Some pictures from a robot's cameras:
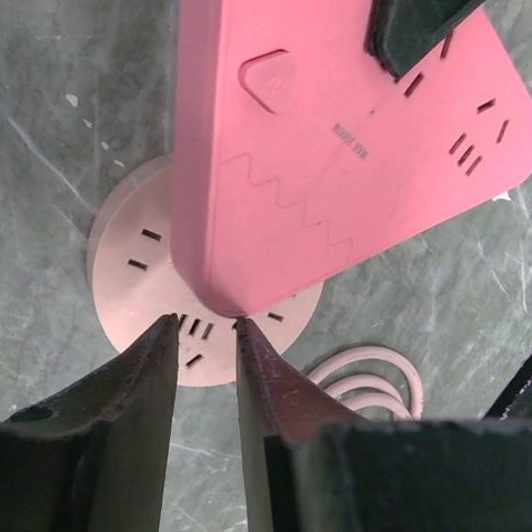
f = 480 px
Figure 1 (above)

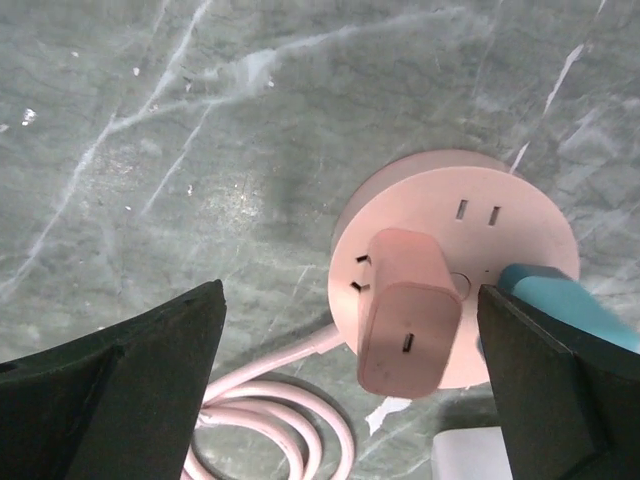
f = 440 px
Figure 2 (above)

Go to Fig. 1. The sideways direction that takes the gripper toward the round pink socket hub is left.
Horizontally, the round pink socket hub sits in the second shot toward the right.
